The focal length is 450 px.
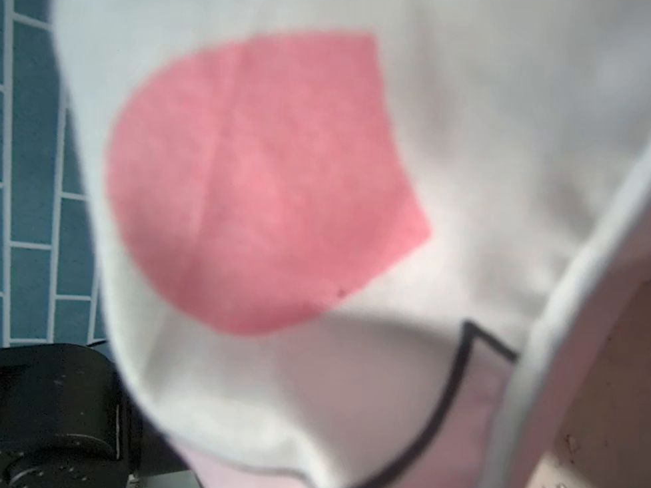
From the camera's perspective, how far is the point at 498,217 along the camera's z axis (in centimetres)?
4.6

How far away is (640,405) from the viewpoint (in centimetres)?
9.3

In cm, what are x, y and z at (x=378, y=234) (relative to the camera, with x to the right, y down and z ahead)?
(0.6, -0.1, 4.8)

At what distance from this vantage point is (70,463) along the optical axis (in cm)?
28.5

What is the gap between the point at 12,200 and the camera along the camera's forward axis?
552 millimetres

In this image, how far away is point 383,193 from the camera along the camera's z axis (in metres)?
0.048

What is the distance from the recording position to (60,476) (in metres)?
0.287

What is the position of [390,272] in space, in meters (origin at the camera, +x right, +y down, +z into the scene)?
(0.007, 0.003, 0.049)

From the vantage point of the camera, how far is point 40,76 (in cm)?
51.2

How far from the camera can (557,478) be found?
111mm

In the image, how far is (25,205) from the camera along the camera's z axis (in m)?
0.558

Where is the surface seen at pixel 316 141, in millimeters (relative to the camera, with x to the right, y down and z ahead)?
(0, -10, 49)
